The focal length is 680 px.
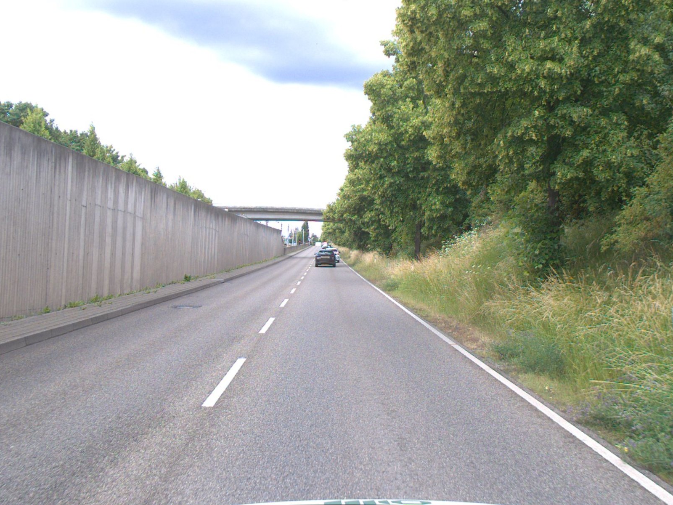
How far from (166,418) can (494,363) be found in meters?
4.85

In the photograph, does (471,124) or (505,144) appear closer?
(505,144)

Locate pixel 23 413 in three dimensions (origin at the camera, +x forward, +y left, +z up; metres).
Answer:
(6.44, 2.95, -1.45)

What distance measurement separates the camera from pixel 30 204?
12.9 m

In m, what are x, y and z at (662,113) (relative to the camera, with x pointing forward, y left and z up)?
(12.15, -5.86, 2.38)

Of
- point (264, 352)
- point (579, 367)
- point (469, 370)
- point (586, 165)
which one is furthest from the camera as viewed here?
point (586, 165)

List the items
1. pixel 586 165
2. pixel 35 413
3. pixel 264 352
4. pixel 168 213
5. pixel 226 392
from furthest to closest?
pixel 168 213 → pixel 586 165 → pixel 264 352 → pixel 226 392 → pixel 35 413

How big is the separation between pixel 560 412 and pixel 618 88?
7031mm

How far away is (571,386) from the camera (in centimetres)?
793

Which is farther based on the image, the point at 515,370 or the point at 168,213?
the point at 168,213

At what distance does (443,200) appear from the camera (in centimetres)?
3158

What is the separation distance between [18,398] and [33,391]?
1.23ft

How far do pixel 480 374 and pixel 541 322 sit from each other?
1.24m

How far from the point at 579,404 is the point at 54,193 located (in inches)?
441

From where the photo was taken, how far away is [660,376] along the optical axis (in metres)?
5.67

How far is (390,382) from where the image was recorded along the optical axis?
8043 millimetres

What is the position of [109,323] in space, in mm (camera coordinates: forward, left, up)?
(14078, 4688, -1401)

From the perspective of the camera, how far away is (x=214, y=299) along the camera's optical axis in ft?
69.4

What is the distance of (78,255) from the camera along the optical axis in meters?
15.5

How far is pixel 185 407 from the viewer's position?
6729 mm

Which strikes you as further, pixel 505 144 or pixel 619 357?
pixel 505 144

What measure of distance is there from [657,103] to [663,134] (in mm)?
2683

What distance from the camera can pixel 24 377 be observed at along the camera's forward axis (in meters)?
8.28
